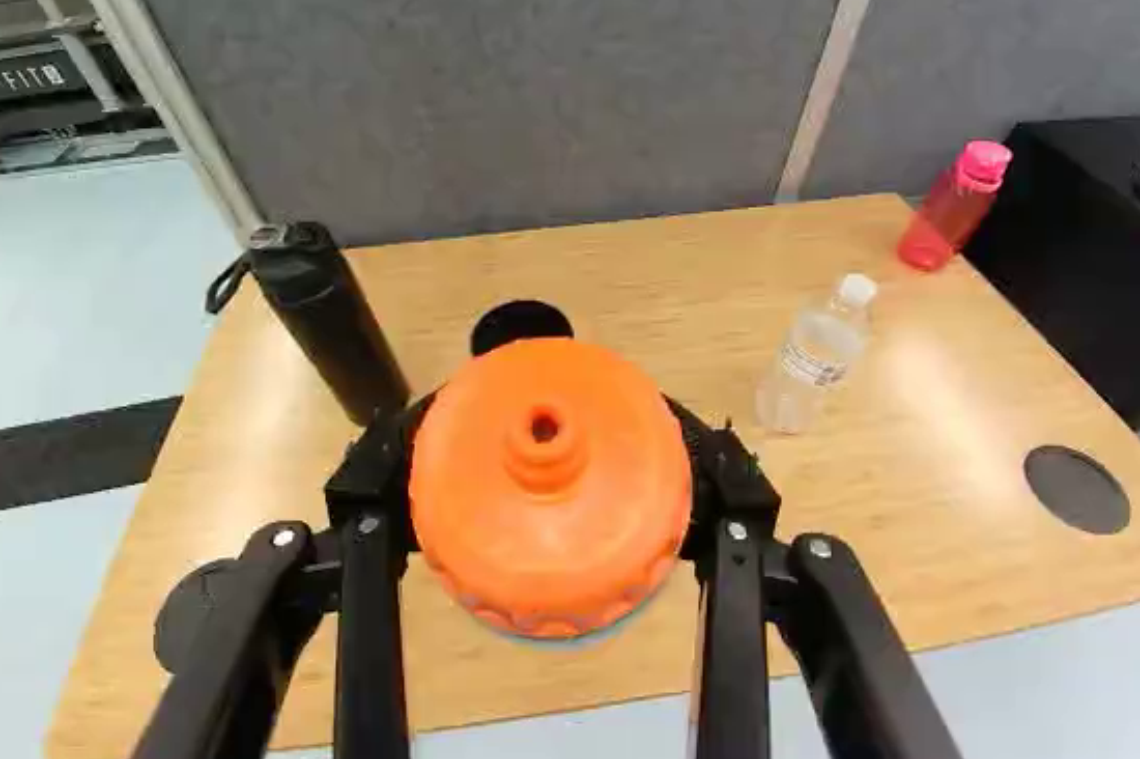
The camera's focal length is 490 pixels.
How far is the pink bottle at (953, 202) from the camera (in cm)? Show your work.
Actual size ≈ 6.7 cm
Edge pixels: (933, 189), (979, 220)
Size in pixels = √((979 - 933)² + (220 - 189)²) = 55 px
Depth = focal length · actual size / size in pixels = 490 · 6.7 / 55 = 59.7 cm
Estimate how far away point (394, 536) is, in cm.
12.0
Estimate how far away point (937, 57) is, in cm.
69.0
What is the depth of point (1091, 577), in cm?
42.3
